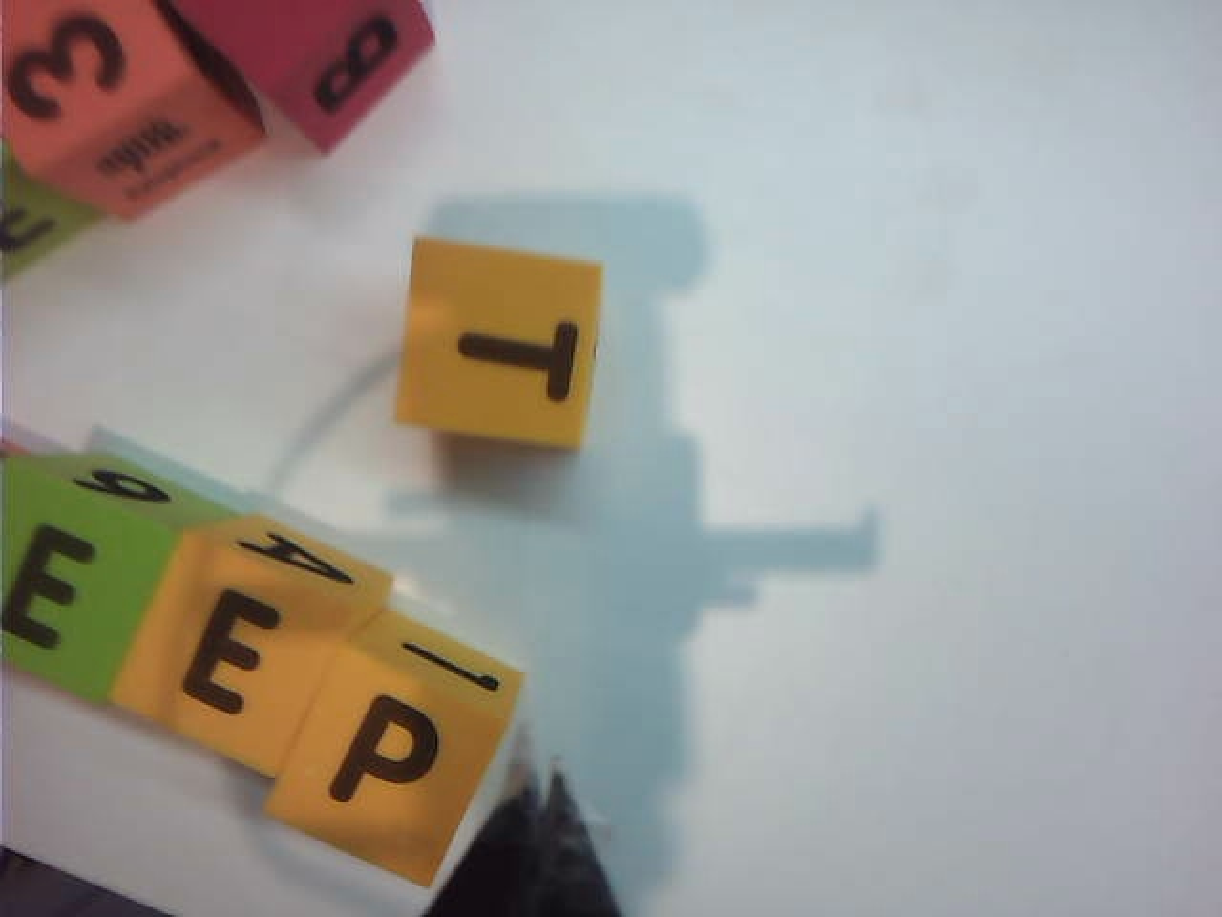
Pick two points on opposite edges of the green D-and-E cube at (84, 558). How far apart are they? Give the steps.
True size ≈ 6.7 cm
Endpoints: (32, 671), (129, 463)
Size in the image = √((129 − 32)² + (671 − 463)²) = 230 px
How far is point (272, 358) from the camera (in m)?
0.278
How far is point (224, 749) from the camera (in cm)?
23.4
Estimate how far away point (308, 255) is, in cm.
27.7
